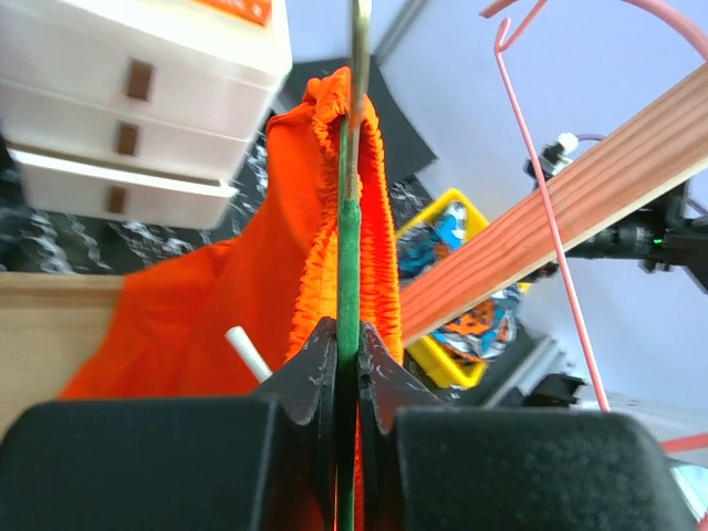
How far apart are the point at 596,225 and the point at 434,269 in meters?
0.141

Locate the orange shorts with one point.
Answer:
(210, 310)

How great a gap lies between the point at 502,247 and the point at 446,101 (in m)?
0.704

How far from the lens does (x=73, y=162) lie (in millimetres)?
454

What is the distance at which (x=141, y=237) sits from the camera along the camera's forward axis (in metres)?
0.537

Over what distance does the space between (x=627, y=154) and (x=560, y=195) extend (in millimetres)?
46

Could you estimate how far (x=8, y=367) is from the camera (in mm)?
395

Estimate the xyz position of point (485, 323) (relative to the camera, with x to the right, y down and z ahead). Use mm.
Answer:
(187, 78, 621)

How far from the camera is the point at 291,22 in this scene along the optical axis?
77.6 centimetres

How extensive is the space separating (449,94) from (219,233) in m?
0.605

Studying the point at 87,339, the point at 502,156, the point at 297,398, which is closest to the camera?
the point at 297,398

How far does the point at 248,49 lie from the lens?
426mm

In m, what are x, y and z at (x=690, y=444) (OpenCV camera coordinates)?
(0.376, 0.196, 0.479)

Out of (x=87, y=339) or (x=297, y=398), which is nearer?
(x=297, y=398)

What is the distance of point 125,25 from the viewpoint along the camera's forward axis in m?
0.357

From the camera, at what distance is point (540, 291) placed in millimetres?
914

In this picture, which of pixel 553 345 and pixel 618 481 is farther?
pixel 553 345

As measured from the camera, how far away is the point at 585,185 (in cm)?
27.7
